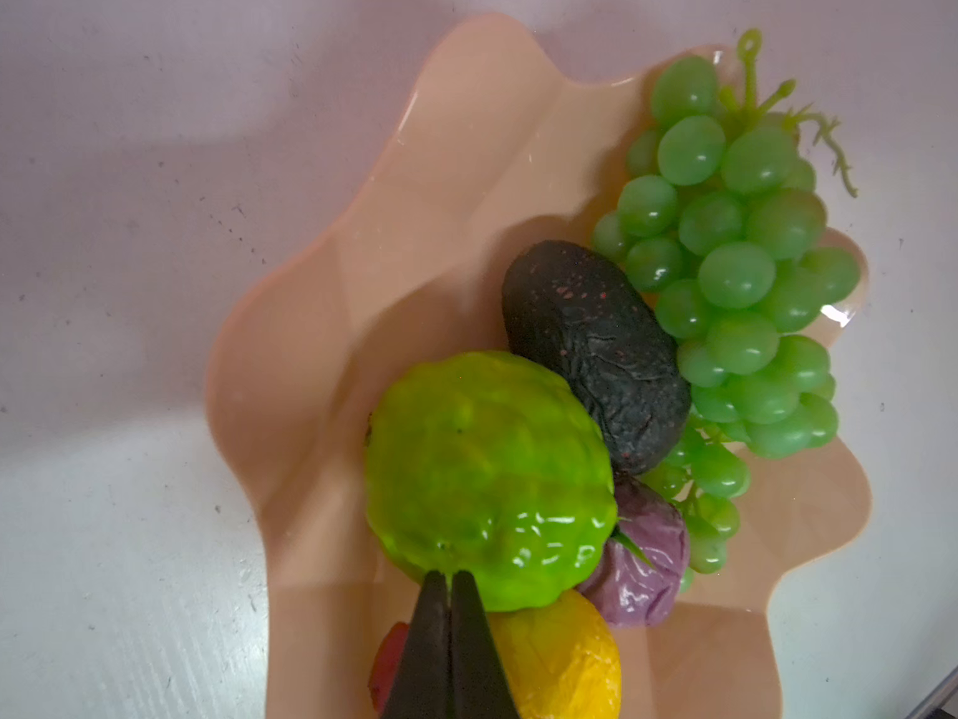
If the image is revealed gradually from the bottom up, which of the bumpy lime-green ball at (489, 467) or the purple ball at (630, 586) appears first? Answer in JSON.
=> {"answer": "the purple ball"}
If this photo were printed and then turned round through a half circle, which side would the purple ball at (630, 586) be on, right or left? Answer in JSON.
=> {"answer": "left"}
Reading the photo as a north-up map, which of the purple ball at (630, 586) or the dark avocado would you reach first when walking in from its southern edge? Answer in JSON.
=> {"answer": "the purple ball"}
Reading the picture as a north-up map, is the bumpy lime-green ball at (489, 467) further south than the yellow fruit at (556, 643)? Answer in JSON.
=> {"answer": "no"}
